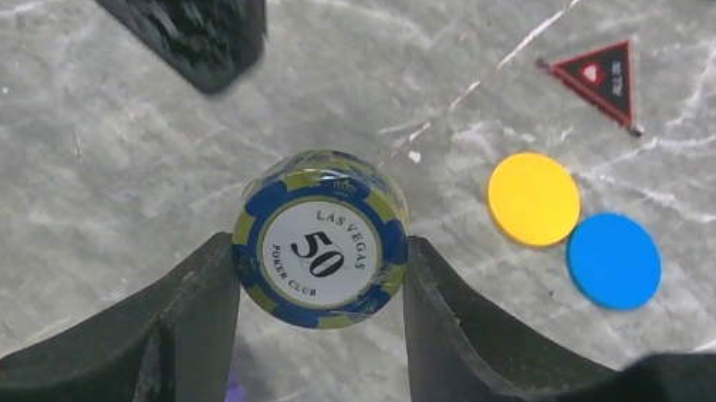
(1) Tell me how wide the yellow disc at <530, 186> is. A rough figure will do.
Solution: 5 centimeters.
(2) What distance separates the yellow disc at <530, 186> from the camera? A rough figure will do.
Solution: 32 centimeters.
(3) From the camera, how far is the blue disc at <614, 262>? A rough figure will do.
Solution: 31 centimeters.
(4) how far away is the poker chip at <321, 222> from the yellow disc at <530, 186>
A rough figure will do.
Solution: 21 centimeters.
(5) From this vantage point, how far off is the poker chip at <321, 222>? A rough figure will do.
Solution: 14 centimeters.
